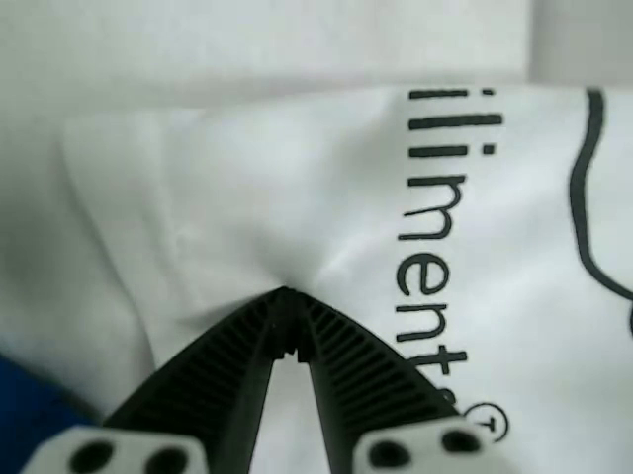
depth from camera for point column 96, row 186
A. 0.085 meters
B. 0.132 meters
B. 0.132 meters
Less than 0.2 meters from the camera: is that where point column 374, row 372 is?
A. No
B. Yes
B. Yes
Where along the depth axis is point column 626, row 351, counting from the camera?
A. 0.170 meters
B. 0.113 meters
A. 0.170 meters
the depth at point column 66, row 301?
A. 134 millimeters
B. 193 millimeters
A. 134 millimeters
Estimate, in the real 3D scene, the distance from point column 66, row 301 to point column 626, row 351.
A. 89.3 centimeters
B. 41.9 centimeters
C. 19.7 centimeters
C. 19.7 centimeters
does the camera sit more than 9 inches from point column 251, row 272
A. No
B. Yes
A. No
